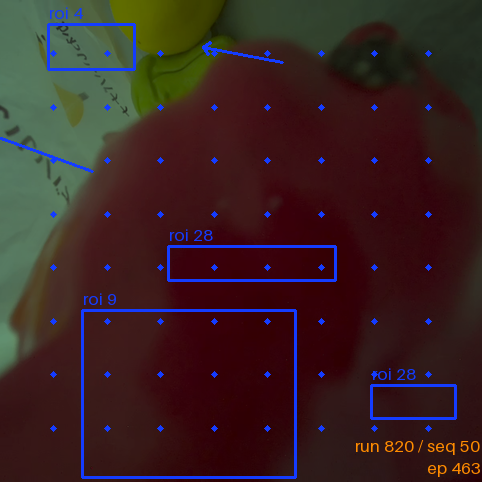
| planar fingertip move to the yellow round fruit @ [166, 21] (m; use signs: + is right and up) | (-0.023, 0.120) |
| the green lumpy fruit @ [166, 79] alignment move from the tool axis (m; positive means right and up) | (-0.027, 0.092) |
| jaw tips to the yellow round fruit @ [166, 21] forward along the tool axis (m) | 0.135 |
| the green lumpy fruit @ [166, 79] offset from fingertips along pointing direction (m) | 0.147 |
